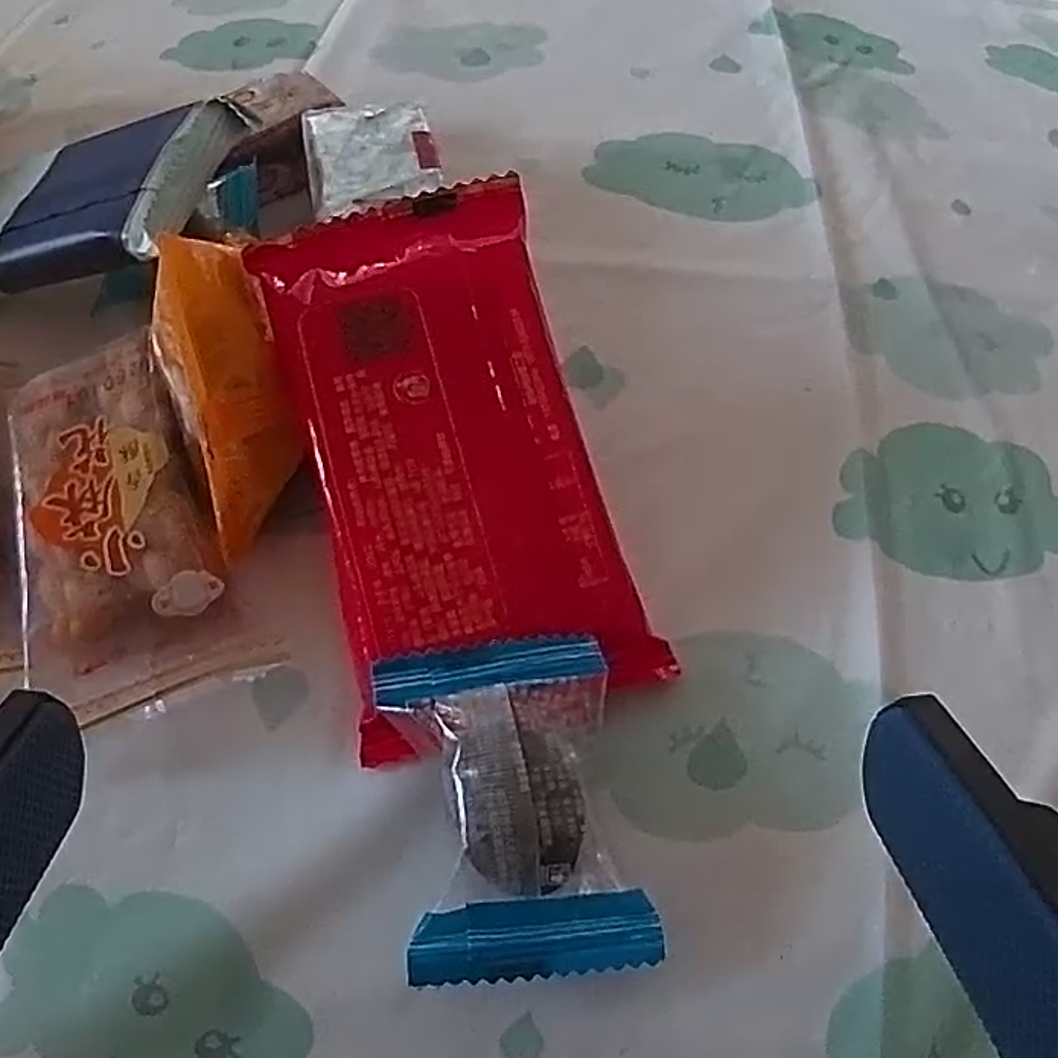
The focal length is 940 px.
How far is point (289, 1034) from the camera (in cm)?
13.6
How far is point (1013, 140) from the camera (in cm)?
28.9
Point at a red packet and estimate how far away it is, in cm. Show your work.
Location: (463, 498)
Edge pixels: (325, 503), (577, 426)
Size in the image = √((577 - 325)² + (503 - 426)²) = 264 px
True size ≈ 5.1 cm
Depth = focal length · true size / size in the image = 940 · 5.1 / 264 = 18.2 cm
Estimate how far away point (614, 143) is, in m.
0.287
